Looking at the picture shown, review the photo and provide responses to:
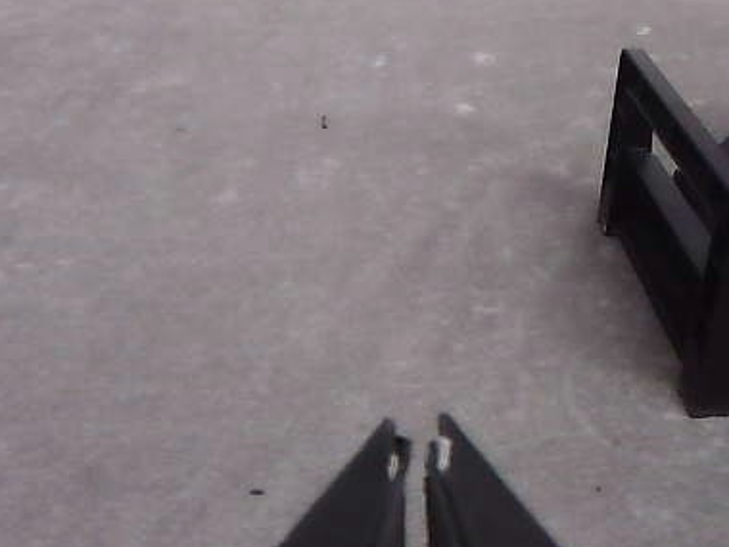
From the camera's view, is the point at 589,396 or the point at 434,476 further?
the point at 589,396

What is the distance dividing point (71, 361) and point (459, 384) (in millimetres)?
138

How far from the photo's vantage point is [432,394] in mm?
294

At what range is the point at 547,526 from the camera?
24.8cm

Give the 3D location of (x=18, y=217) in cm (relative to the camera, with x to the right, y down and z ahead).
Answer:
(-15.5, -2.5, 40.1)

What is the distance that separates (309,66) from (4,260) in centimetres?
23.2

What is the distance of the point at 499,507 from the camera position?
97 mm

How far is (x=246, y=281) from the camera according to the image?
0.353m

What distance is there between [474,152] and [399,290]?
0.120 meters

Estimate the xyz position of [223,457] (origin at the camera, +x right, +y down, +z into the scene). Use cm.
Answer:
(-4.3, 5.7, 27.7)

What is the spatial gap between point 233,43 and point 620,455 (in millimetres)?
402

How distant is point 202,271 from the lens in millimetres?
359

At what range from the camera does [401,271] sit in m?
0.353

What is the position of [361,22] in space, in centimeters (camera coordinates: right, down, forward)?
(-0.2, -17.3, 59.1)

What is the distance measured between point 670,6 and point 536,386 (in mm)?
401

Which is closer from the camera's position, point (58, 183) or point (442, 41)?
point (58, 183)

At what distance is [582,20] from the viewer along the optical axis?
1.896 feet

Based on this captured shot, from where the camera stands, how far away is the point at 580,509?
25.2 cm

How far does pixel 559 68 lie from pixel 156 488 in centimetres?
35.8

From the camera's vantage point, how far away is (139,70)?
0.538 meters

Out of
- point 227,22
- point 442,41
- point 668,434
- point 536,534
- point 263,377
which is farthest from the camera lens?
point 227,22

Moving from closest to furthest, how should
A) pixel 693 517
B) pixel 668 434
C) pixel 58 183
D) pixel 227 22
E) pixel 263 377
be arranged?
pixel 693 517 < pixel 668 434 < pixel 263 377 < pixel 58 183 < pixel 227 22

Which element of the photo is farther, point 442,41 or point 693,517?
point 442,41
